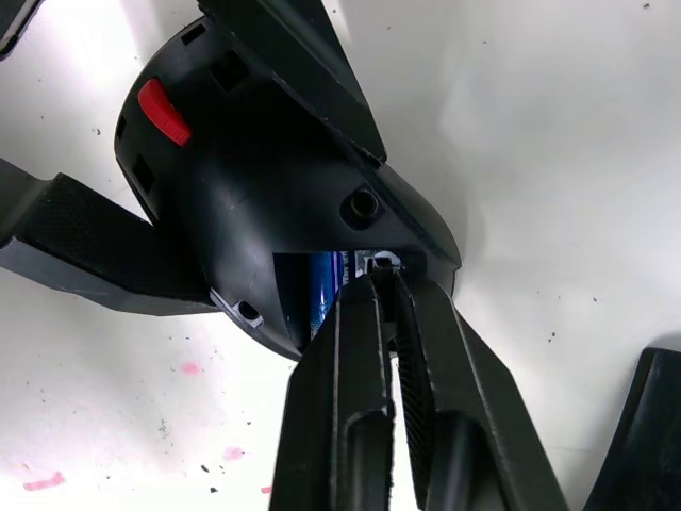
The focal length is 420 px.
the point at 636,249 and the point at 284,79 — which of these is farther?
the point at 636,249

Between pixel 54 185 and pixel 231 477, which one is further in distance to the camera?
pixel 231 477

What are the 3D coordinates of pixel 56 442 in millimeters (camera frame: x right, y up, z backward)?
(-128, -87, -185)

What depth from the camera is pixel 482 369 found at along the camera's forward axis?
6.4 cm

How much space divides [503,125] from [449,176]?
1.9 cm

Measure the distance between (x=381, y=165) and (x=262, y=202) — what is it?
0.028 m

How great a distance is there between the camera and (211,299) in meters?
0.111

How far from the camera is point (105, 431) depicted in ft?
0.581

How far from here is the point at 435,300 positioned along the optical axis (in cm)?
8.1

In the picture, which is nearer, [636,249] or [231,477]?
[636,249]

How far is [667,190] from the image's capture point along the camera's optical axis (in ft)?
0.352

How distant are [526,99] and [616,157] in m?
0.028

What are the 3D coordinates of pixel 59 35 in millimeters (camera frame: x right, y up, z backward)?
(-89, 67, -130)

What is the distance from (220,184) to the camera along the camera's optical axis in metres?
0.098

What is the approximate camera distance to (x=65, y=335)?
0.543ft

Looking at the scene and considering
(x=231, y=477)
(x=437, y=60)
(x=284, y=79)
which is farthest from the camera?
(x=231, y=477)

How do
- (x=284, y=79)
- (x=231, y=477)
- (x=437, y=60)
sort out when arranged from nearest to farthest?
(x=284, y=79) < (x=437, y=60) < (x=231, y=477)

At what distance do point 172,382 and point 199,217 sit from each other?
90mm

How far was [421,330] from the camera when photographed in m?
0.071

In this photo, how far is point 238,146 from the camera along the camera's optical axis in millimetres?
96

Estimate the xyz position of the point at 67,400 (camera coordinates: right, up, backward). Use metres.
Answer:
(-0.117, -0.065, -0.176)

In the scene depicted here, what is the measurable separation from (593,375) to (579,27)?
97 mm

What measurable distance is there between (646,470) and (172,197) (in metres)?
0.152
